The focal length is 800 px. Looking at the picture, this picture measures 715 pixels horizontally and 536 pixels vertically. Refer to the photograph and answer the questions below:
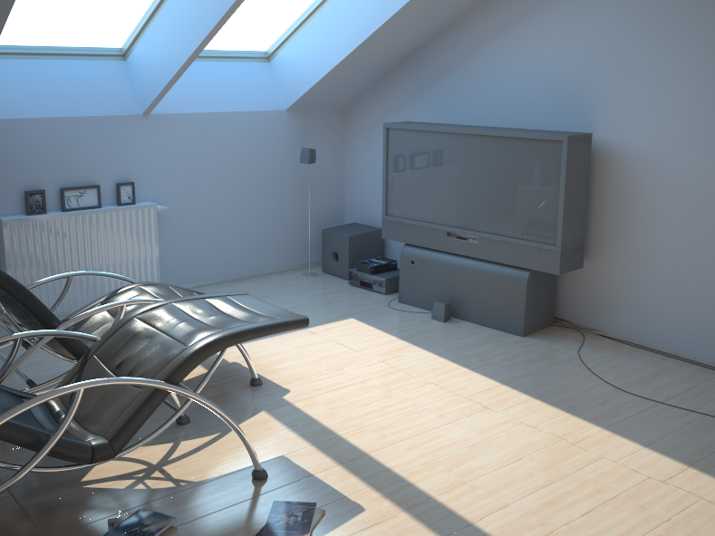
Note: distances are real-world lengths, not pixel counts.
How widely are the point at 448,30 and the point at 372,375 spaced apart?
306cm

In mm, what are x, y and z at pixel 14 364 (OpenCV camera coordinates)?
(-1668, 468, 3906)

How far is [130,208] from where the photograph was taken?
6.34m

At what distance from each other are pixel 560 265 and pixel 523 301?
399 mm

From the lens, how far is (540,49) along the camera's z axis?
5831 mm

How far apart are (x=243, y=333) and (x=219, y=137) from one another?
3.62m

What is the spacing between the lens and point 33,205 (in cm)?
594

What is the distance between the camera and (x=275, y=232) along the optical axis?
7.43 meters

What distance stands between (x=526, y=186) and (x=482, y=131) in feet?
1.74

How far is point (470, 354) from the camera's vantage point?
17.7ft

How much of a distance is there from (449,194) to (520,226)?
68 centimetres

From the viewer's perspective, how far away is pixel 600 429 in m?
4.29

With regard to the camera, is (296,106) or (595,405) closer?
(595,405)

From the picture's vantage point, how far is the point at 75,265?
6.15m

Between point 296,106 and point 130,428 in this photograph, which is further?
point 296,106

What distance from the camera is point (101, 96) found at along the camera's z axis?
6240 millimetres

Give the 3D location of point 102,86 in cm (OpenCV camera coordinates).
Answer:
(-200, -143, 627)

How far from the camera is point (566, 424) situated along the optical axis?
172 inches

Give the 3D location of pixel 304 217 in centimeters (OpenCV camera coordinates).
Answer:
(-50, -48, 761)

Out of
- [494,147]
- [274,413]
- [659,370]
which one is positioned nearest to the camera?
[274,413]

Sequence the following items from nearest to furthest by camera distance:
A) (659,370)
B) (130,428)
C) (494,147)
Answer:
(130,428) → (659,370) → (494,147)

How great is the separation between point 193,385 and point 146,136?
98.0 inches

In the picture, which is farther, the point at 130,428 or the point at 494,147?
the point at 494,147
